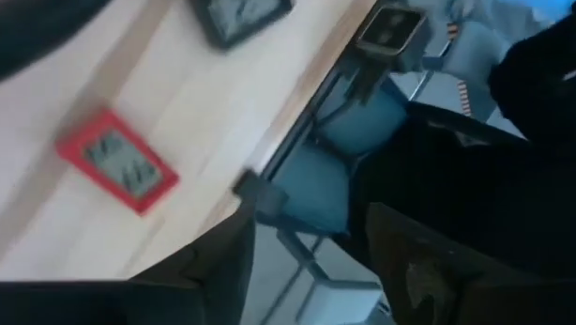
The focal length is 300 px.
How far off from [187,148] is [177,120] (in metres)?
0.022

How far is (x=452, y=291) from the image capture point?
0.061 m

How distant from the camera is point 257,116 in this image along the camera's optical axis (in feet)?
0.790

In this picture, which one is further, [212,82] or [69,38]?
[212,82]

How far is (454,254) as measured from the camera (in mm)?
68

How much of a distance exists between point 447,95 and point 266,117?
66.83 inches

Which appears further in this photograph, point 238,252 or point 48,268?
point 48,268

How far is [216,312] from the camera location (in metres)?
0.063

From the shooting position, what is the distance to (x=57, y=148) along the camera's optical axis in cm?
16.5

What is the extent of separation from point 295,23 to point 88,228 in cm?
20.2

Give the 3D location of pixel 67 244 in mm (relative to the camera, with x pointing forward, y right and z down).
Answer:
(187, -138, 51)

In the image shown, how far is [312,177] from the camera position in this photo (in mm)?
633

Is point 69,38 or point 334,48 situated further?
point 334,48

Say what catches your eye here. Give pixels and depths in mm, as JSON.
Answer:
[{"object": "red digital clock", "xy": [119, 161], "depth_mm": 176}]

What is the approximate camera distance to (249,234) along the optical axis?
89 mm

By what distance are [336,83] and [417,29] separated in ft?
0.247

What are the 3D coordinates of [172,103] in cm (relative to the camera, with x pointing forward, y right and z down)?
(19.5, -7.4, -3.8)

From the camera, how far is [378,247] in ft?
0.312
